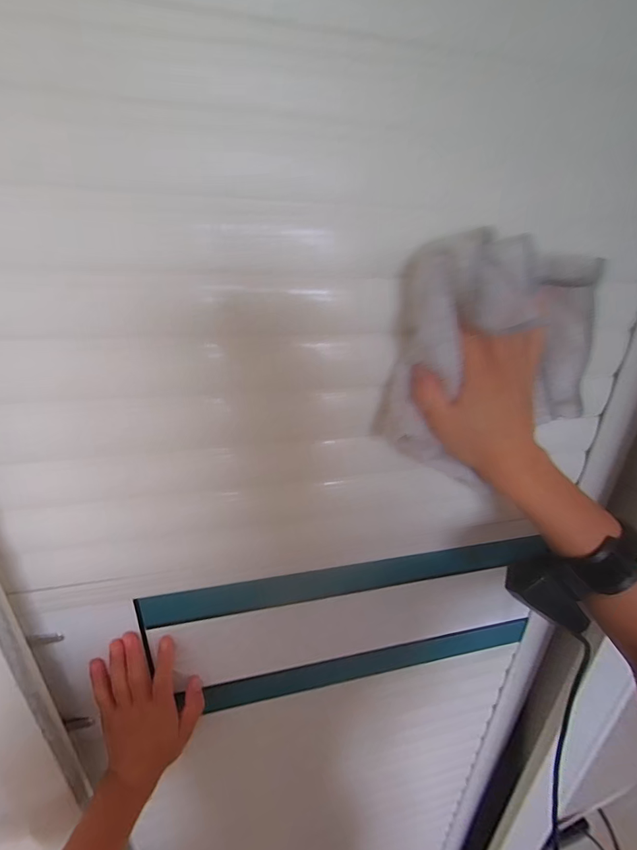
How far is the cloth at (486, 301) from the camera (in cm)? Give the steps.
Opposite edges: (522, 234), (472, 487)
Actual size ~ 19.1 cm
Apparent size = sqrt((522 - 472)**2 + (487 - 234)**2) = 258 px
Focal length ~ 380 px
Depth = focal length * actual size / apparent size = 380 * 19.1 / 258 = 28.1 cm
